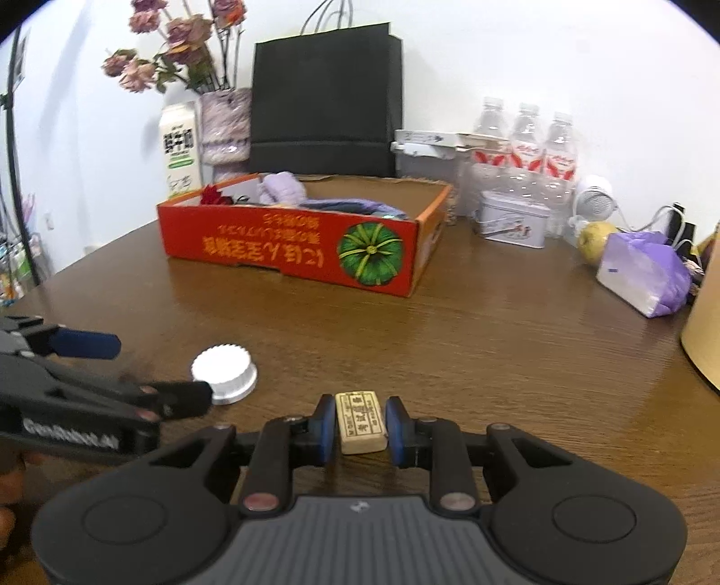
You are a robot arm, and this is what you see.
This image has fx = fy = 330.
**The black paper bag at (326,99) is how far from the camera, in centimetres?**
43.0 centimetres.

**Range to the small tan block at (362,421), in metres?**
0.139 metres.

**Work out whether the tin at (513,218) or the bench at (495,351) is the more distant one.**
The tin.

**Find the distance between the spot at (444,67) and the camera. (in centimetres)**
43.6 centimetres.

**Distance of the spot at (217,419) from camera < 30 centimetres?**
Yes.

